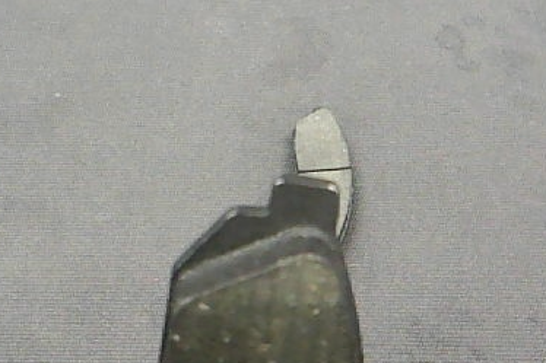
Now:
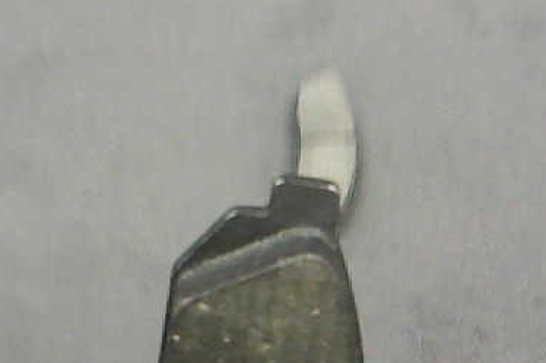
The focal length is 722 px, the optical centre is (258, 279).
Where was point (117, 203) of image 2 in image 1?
[124, 237]
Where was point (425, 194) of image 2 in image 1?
[420, 220]
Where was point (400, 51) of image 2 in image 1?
[392, 87]
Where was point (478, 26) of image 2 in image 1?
[465, 62]
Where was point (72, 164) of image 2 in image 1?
[81, 201]
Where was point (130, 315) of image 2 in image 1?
[138, 343]
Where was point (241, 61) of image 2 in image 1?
[240, 102]
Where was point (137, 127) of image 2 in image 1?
[143, 165]
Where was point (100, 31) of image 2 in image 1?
[106, 78]
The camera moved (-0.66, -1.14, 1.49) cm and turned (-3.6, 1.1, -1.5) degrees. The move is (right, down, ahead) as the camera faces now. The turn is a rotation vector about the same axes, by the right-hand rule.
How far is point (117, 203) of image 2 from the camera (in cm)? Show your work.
Match in image 1: (124, 237)
Lens distortion: small
Corrected for the turn = (124, 237) rotated by (3.6, -1.1, 1.5) degrees = (111, 187)
Shift in y = 187 - 203 = -16 px
Pixels from centre = 187 - 279 = -92 px
Depth = (focal length * move down - pixels from centre * move ahead) / shift = (722 * (-1.14) - (-92) * 1.49) / (-16) = (-823.08 - (-137.08)) / (-16) = -686 / (-16) = 42.9 cm
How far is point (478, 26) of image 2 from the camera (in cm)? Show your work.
Match in image 1: (465, 62)
Lens distortion: small
Corrected for the turn = (465, 62) rotated by (3.6, -1.1, 1.5) degrees = (461, 18)
Shift in x = 461 - 478 = -17 px
Pixels from centre = 461 - 258 = 203 px
Depth = (focal length * move right - pixels from centre * move ahead) / shift = (722 * (-0.66) - 203 * 1.49) / (-17) = (-476.52 - 302.47) / (-17) = -778.99 / (-17) = 45.8 cm
